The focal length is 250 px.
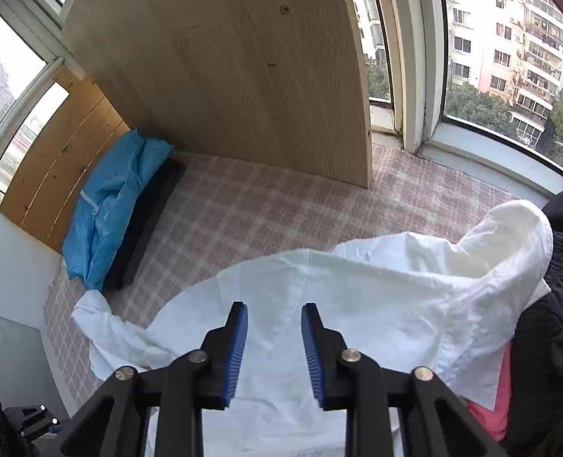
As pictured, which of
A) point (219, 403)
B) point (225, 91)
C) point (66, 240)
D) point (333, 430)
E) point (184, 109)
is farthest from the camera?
point (66, 240)

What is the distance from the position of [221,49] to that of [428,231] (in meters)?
0.281

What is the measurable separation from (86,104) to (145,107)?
0.258 m

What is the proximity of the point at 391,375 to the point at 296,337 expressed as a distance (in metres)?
0.165

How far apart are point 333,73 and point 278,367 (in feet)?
0.890

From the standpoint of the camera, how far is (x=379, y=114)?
287mm

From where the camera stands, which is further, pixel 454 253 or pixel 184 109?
pixel 184 109

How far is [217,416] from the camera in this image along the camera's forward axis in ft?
0.673

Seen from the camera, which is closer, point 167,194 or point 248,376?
point 248,376

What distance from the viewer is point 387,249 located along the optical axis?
23.2 cm

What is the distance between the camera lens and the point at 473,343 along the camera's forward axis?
153 millimetres

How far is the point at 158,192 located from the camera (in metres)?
0.372

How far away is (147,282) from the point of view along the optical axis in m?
0.327

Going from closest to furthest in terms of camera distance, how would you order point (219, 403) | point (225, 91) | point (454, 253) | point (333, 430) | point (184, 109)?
point (219, 403) → point (333, 430) → point (454, 253) → point (225, 91) → point (184, 109)

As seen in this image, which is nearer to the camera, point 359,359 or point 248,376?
point 359,359

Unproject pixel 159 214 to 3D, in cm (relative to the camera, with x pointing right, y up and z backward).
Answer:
(-20.5, 2.6, -38.1)

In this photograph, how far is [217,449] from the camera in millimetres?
185

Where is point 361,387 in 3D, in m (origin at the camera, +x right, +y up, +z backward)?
(0.024, -0.046, -0.058)

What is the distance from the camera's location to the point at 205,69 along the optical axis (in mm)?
230

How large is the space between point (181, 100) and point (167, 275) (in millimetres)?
253

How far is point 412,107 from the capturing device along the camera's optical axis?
21.6 cm

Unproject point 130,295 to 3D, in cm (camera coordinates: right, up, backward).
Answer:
(-24.0, -10.4, -32.9)

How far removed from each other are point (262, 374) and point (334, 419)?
0.283ft
